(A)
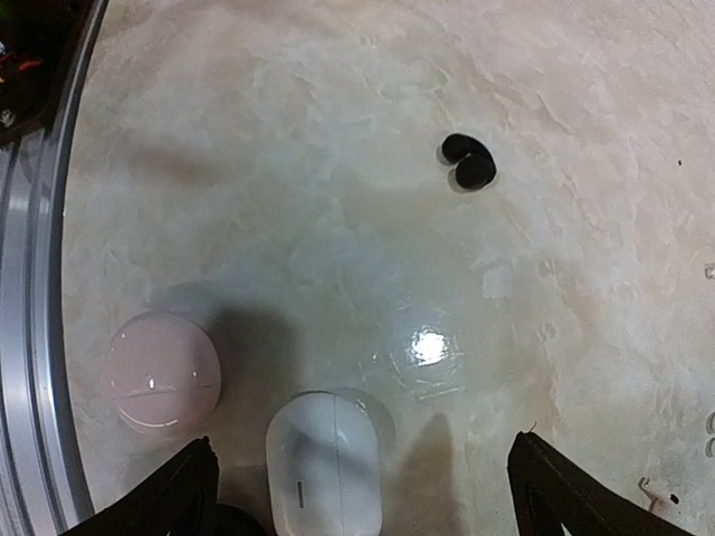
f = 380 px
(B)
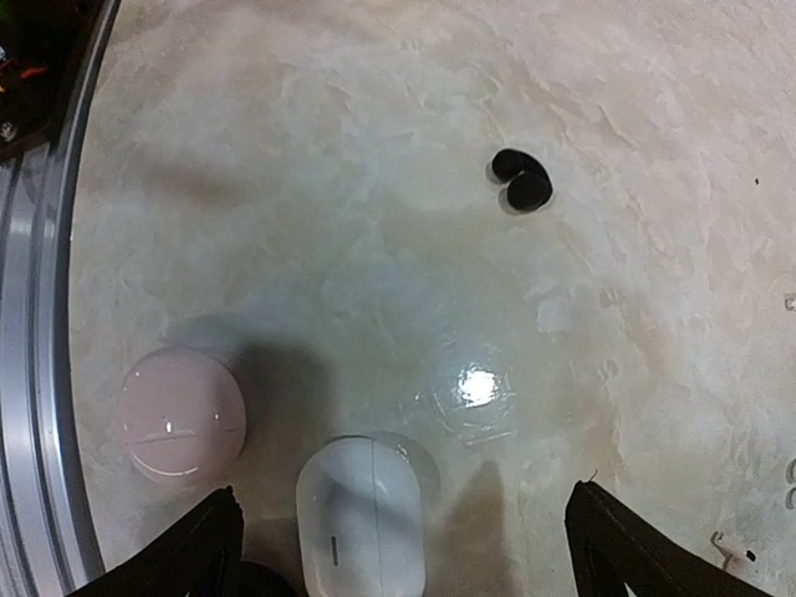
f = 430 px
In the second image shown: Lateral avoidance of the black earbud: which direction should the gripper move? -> Left
